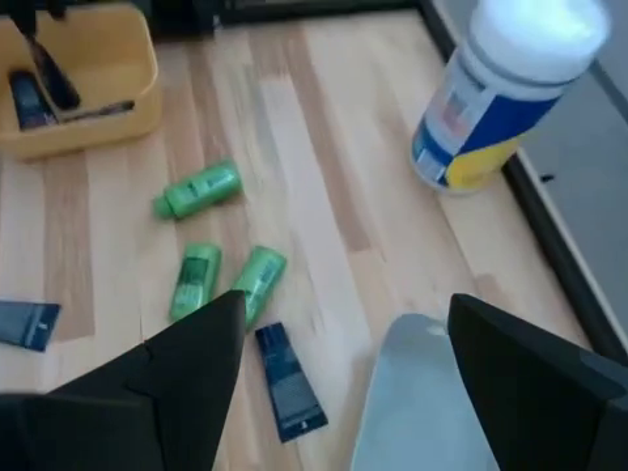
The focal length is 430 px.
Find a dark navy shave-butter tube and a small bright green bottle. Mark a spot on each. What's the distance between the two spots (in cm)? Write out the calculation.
Dark navy shave-butter tube: pixel (15, 322), depth ~ 39.5 cm
Small bright green bottle: pixel (264, 266), depth ~ 42.8 cm
Offset in the image plane ~ 23.5 cm
Depth offset = 42.8 - 39.5 = 3.3 cm
Total distance = sqrt(offset in the image plane**2 + depth offset**2) = sqrt(23.5**2 + 3.3**2) = 23.7 cm
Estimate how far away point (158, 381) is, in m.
0.063
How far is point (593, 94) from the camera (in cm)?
201.1
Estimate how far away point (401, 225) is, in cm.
49.4
